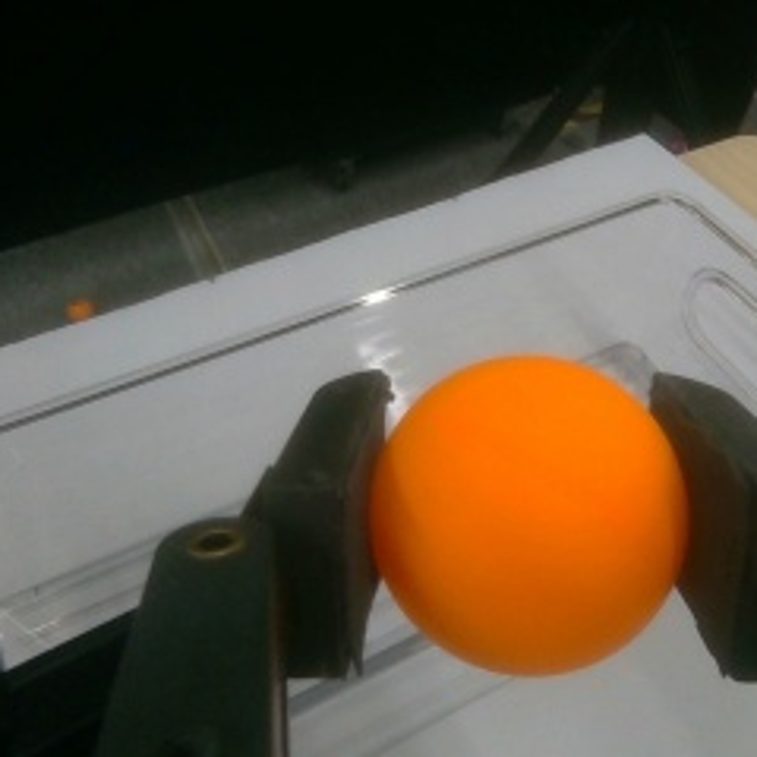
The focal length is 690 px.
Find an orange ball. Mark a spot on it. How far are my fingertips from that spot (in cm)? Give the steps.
Where the fingertips would meet: pixel (507, 418), depth ≈ 11.2 cm
Orange ball: pixel (525, 487), depth ≈ 7.6 cm
Ahead = object depth - fingertip depth = 7.6 - 11.2 = -3.6 cm
Right of the fingertips ≈ -0.1 cm
Down from the fingertips ≈ 0.5 cm
Straight-line distance = √(ahead² + right² + down²) = √((-3.6)² + (-0.1)² + 0.5²) = 3.6 cm
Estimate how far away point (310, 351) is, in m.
0.204
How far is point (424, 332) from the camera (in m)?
0.224
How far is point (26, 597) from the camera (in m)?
0.215
